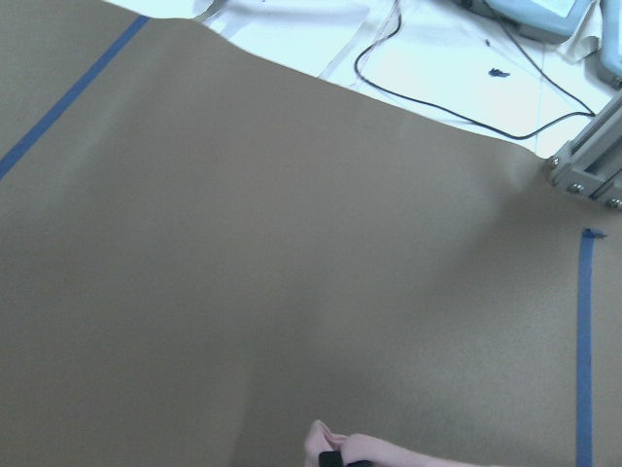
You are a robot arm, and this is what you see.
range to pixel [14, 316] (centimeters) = 25.1
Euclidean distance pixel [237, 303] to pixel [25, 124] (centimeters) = 20.1
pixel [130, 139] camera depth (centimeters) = 32.4
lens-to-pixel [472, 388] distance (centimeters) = 27.1
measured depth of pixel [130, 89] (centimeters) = 34.7
